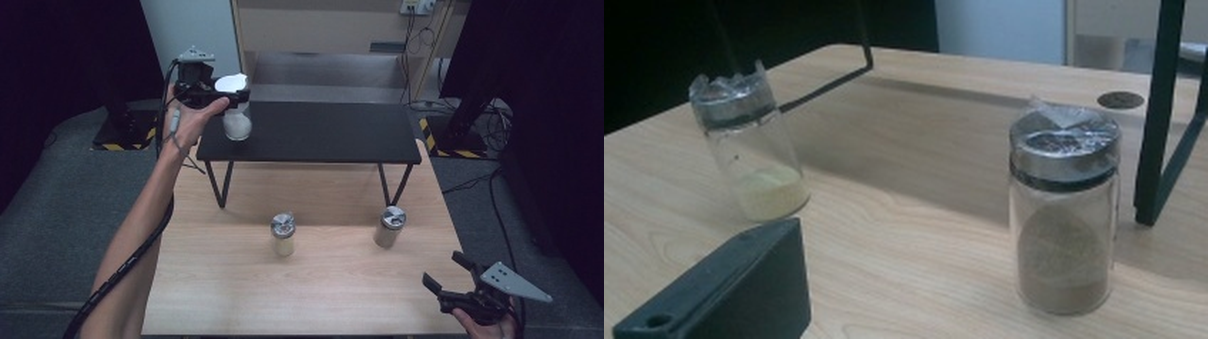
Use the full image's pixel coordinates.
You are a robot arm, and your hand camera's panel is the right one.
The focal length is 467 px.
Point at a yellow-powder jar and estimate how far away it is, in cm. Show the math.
Pixel: (748, 146)
Opposite edges: (712, 157), (786, 129)
Size in the image = sqrt((786 - 712)^2 + (157 - 129)^2) = 79 px
Actual size: about 6.4 cm
Distance from the camera = focal length * actual size / size in the image = 467 * 6.4 / 79 = 37.8 cm
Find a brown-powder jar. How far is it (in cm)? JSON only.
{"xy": [1061, 216], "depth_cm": 25.2}
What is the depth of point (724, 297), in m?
0.068
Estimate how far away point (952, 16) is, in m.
1.952
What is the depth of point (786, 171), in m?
0.410
